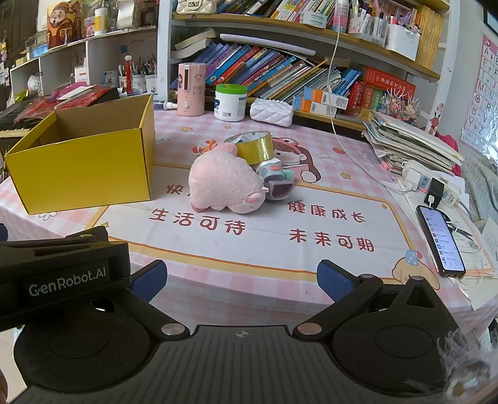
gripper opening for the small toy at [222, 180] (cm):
10.0
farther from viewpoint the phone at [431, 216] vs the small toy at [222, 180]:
phone
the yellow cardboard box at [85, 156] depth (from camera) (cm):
26.5
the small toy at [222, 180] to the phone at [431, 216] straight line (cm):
41.0
